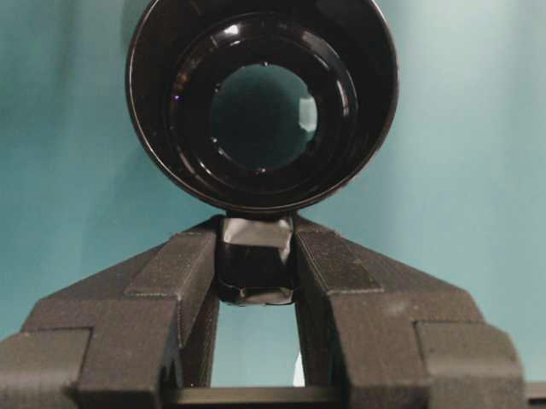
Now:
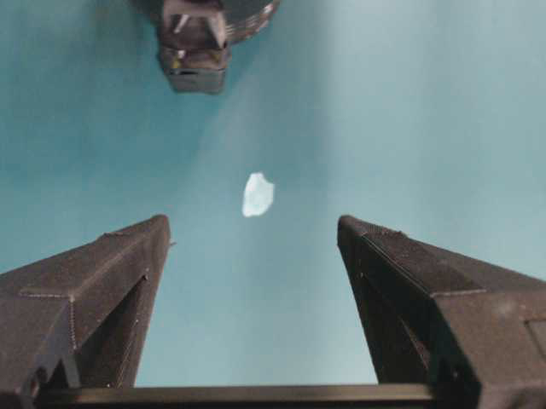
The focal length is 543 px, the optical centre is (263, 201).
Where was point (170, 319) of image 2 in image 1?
out of view
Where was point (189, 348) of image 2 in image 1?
out of view
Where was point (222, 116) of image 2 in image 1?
hidden
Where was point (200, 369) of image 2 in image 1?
out of view
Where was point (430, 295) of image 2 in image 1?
on the gripper
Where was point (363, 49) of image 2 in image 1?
[430, 213]
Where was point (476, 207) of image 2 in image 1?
out of view
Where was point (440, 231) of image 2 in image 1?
out of view
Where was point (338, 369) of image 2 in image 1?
out of view
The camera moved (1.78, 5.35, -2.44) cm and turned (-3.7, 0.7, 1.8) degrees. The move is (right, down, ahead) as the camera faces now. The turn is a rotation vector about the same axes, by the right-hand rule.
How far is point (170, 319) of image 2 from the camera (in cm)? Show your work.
In image 1: out of view, so can't triangulate
Depth by eye: about 22.3 cm
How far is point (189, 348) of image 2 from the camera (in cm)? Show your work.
In image 1: out of view, so can't triangulate
Depth by eye: about 22.3 cm
